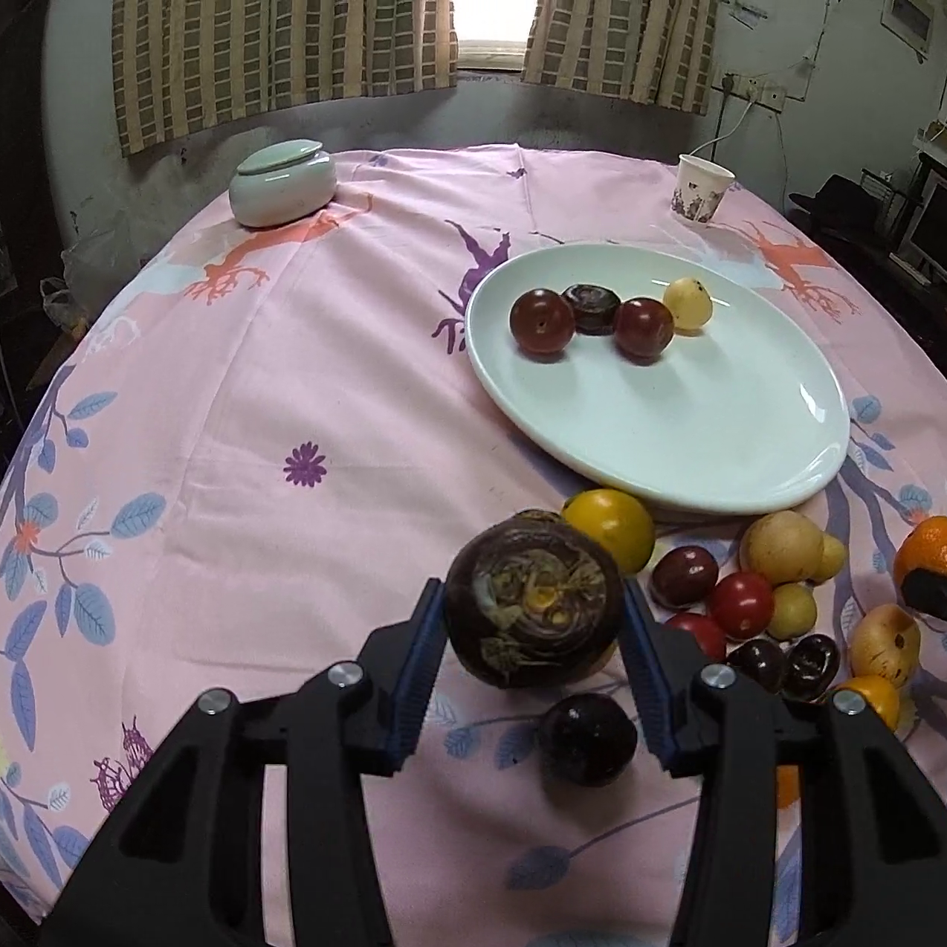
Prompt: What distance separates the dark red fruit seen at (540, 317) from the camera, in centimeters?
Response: 25.5

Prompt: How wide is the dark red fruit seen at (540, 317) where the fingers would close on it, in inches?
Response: 1.5

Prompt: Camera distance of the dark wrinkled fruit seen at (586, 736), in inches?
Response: 5.3

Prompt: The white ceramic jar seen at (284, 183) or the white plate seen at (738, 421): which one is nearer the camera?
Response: white plate

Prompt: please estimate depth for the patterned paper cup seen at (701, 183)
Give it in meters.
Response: 0.431

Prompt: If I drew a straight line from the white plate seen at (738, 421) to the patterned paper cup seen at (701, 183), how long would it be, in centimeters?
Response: 35.5

